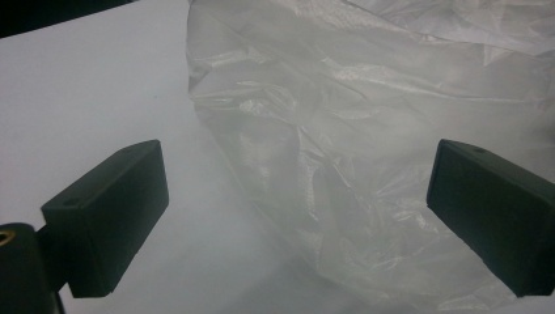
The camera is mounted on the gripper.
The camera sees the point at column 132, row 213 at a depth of 76 mm.
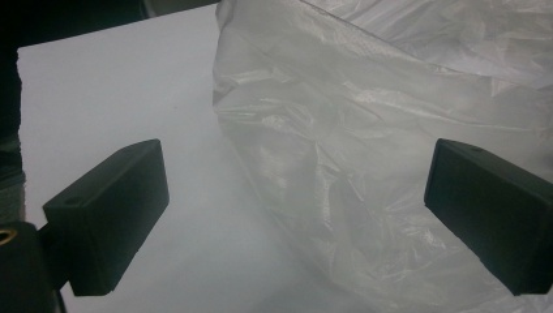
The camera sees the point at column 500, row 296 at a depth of 115 mm.
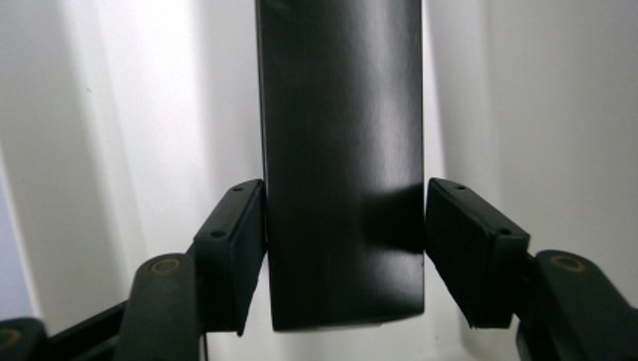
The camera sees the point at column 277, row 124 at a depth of 90 mm.
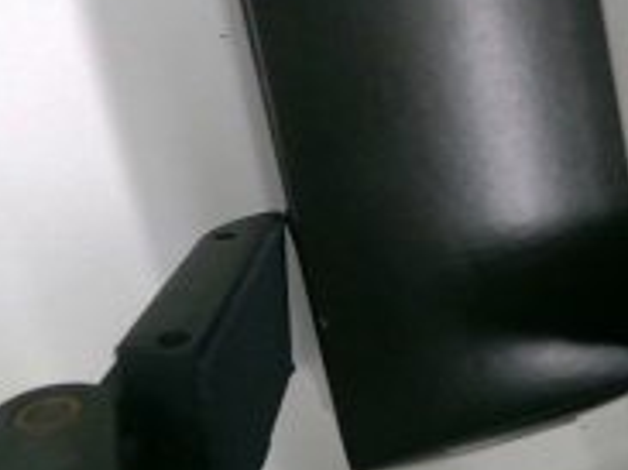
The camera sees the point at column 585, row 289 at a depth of 88 mm.
